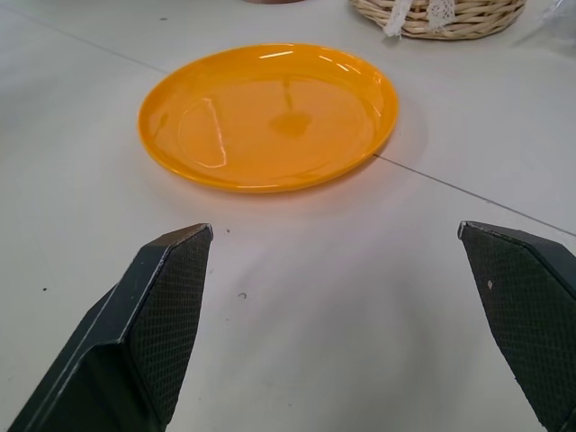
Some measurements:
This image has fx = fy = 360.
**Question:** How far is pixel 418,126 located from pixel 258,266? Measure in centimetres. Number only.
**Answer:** 18.2

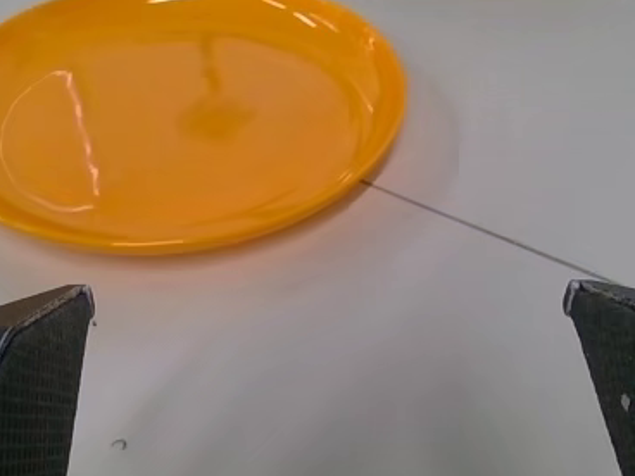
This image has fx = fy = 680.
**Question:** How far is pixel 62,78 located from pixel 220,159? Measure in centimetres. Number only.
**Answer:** 10.3

